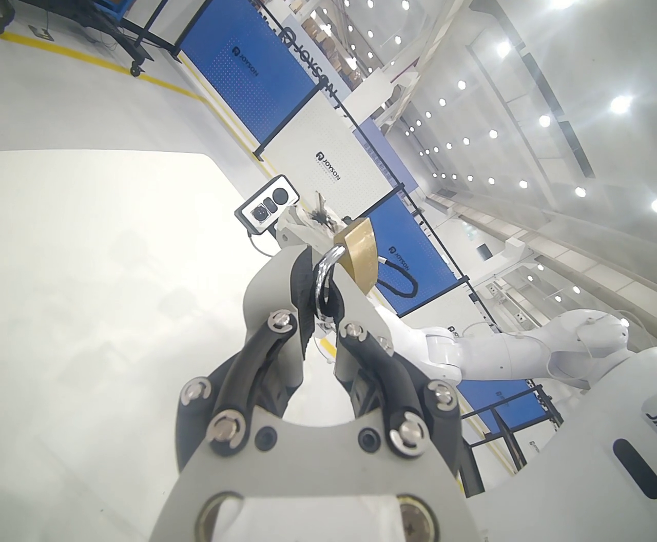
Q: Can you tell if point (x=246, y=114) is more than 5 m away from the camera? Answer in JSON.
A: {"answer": false}
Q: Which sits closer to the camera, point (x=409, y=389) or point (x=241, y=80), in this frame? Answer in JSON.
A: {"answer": "point (x=409, y=389)"}
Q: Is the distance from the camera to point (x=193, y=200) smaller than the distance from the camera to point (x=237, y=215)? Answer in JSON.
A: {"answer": false}
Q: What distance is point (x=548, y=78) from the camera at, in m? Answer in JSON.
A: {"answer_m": 3.86}
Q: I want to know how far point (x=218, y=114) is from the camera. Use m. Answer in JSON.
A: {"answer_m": 2.82}
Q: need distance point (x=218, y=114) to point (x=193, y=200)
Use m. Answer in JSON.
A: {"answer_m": 2.99}
